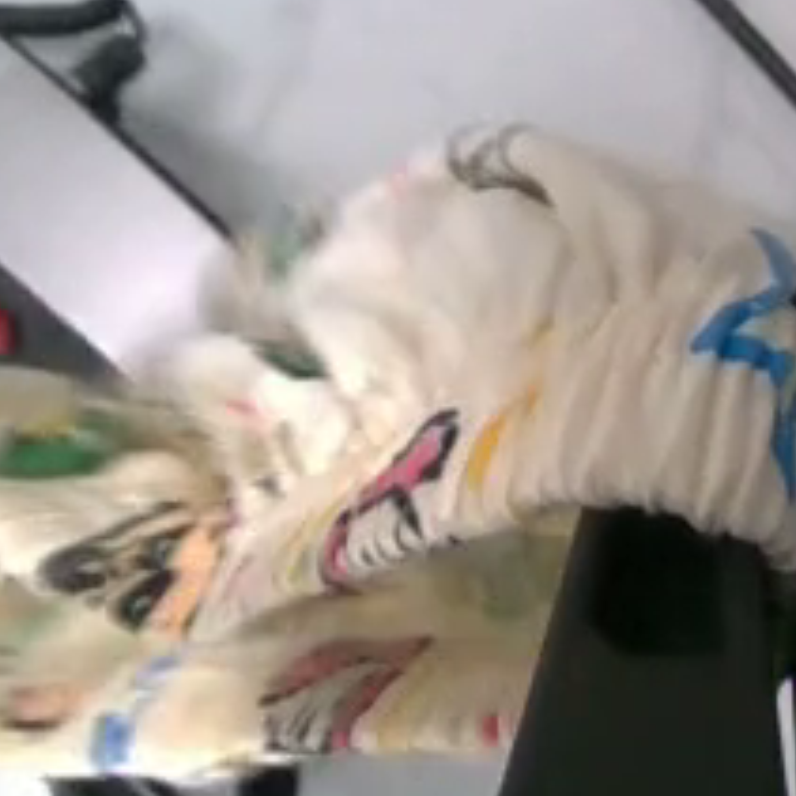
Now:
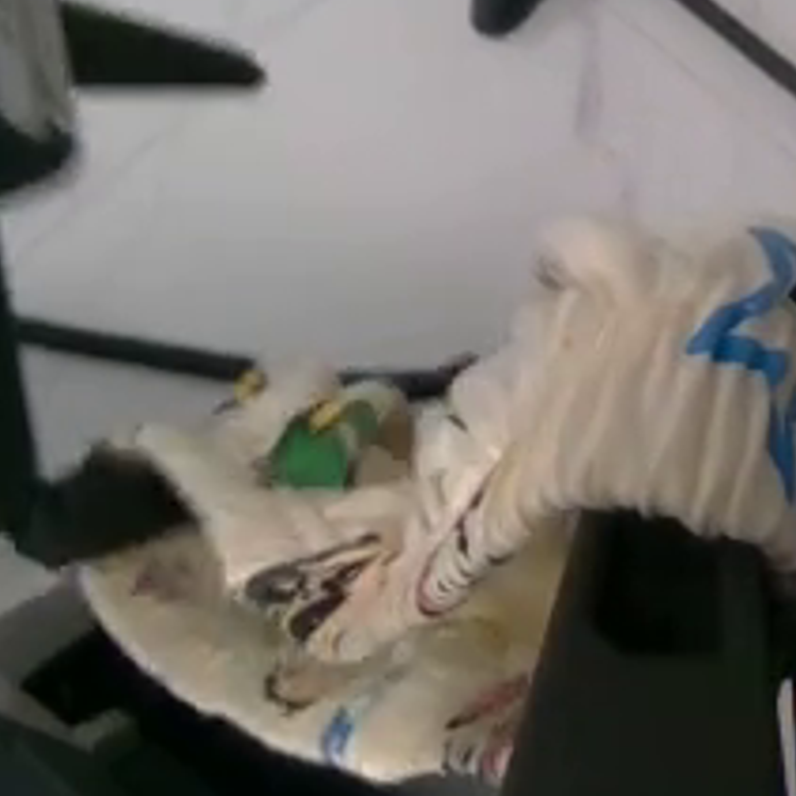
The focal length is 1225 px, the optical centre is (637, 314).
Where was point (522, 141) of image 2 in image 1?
out of view
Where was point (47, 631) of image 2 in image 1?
out of view
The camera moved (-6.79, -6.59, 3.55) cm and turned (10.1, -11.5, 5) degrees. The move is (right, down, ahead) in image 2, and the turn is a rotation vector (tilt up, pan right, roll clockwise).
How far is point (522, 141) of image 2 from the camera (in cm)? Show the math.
In image 1: out of view, so can't triangulate
Estimated depth: about 100.2 cm
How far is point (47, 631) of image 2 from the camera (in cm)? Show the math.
In image 1: out of view, so can't triangulate
Estimated depth: about 63.8 cm
